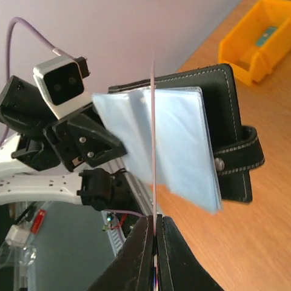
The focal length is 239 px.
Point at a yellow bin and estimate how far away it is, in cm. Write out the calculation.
Position in the image: (242, 57)
Endpoints: (244, 16), (286, 54)
Span in pixels = √((286 − 244)² + (54 − 16)²) = 57 px
Physical span ≈ 13.5 cm
Distance from the camera = focal length × physical span / span in pixels = 239 × 13.5 / 57 = 56.6 cm
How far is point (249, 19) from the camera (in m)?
0.562
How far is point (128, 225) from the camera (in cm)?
60.2
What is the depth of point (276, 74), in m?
0.532
